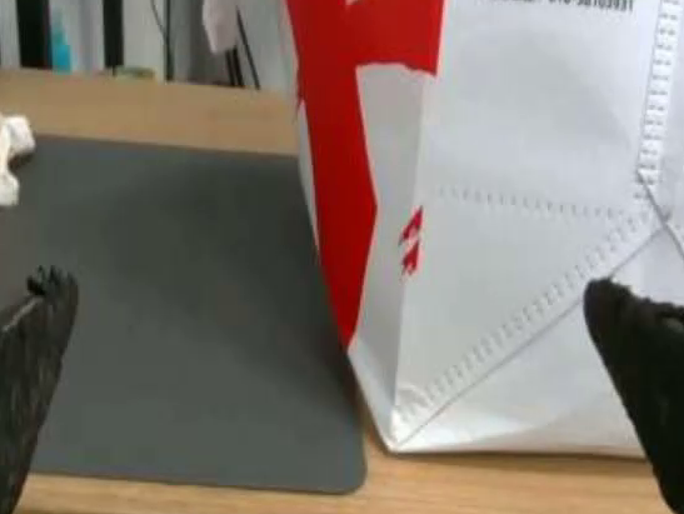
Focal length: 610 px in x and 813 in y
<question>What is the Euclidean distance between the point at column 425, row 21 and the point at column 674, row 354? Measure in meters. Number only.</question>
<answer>0.173</answer>
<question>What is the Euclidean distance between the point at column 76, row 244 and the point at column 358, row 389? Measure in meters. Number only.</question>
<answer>0.215</answer>
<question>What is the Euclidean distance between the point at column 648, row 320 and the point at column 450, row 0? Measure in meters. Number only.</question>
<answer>0.164</answer>
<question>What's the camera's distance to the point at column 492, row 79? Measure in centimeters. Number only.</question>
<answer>25.6</answer>
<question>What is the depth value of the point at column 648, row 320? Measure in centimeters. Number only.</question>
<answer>11.0</answer>
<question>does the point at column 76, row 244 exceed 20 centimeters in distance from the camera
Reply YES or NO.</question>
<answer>YES</answer>
